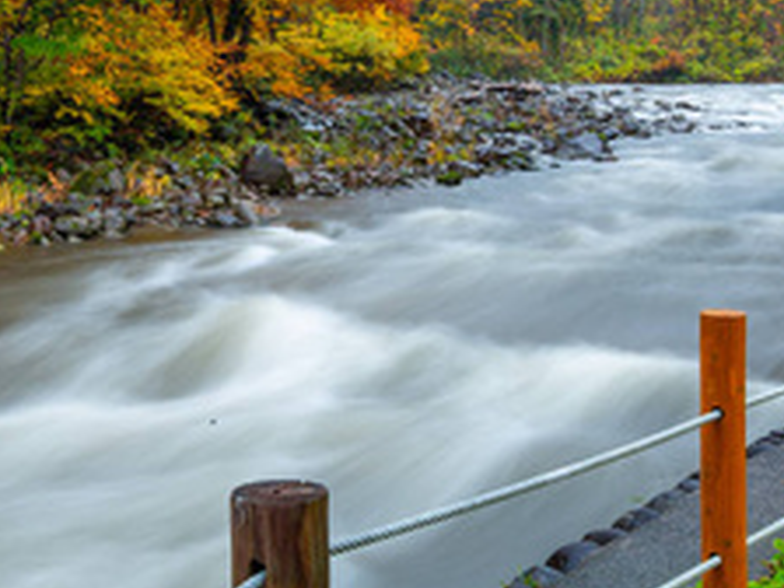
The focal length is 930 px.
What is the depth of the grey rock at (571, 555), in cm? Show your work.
Edge pixels: (550, 568), (592, 543)
Actual size ~ 19.7 cm
Size in the image = sqrt((592 - 550)**2 + (568 - 543)**2) = 49 px
Depth = focal length * actual size / size in the image = 930 * 19.7 / 49 = 373.9 cm
